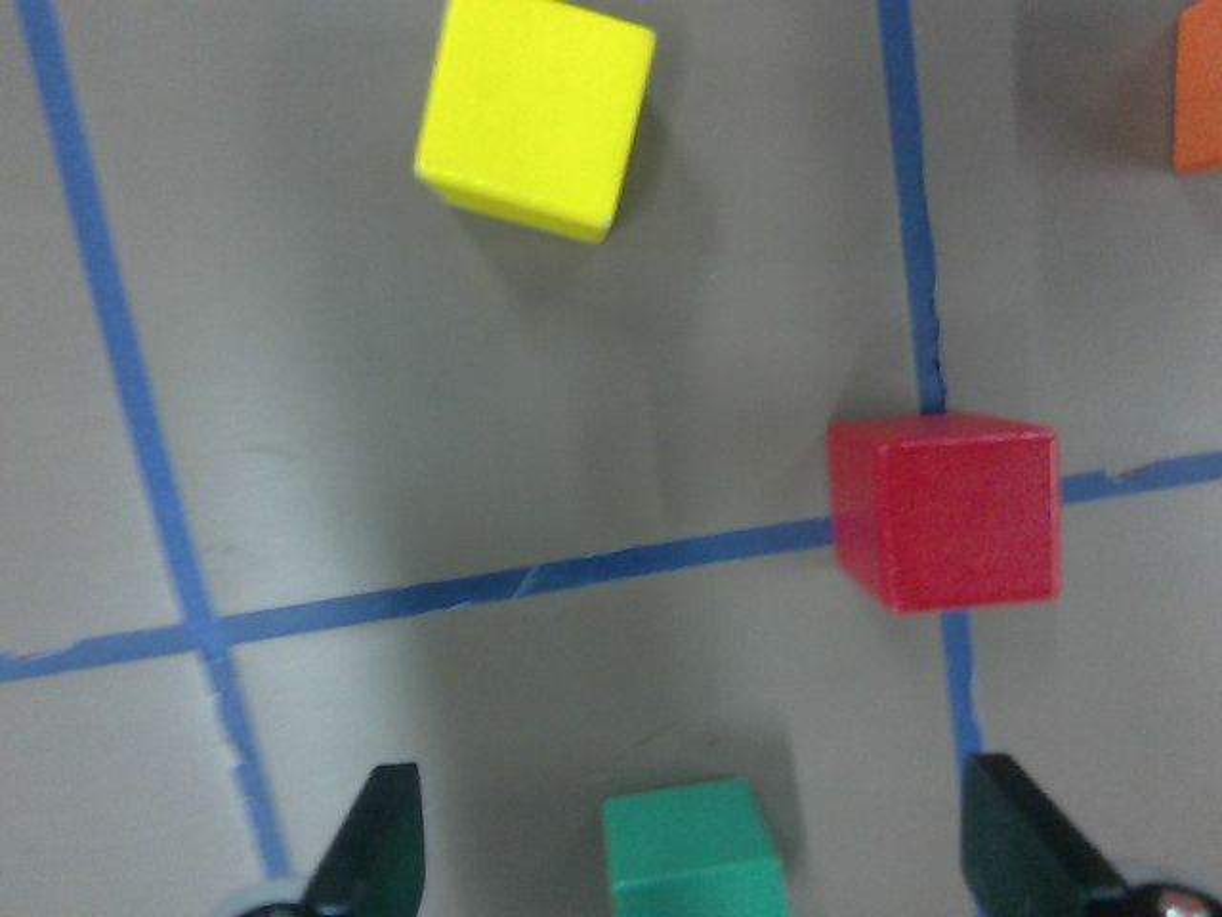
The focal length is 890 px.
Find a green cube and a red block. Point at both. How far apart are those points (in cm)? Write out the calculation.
Green cube: pixel (690, 849), depth ≈ 26.3 cm
Red block: pixel (944, 501), depth ≈ 23.7 cm
Gap in the image plane ≈ 12.4 cm
Depth gap = 26.3 - 23.7 = 2.6 cm
Total distance = sqrt(gap in the image plane^2 + depth gap^2) = sqrt(12.4^2 + 2.6^2) = 12.7 cm
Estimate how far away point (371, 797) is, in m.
0.132
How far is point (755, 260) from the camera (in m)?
0.271
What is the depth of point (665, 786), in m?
0.298
